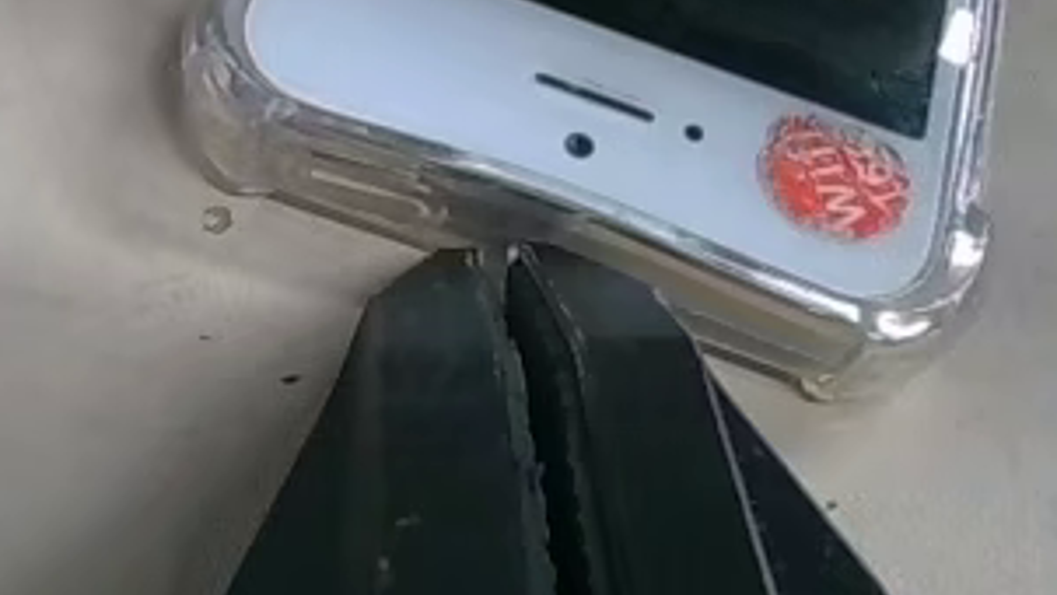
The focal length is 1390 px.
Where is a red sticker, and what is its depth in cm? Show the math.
Position in the image: (838, 183)
Endpoints: (765, 157), (908, 204)
Size in pixels = sqrt((908 - 765)^2 + (204 - 157)^2) = 151 px
Actual size: about 1.1 cm
Depth = focal length * actual size / size in pixels = 1390 * 1.1 / 151 = 10.1 cm
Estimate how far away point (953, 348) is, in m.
0.107
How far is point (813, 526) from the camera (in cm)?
6.6
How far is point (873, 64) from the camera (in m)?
0.108
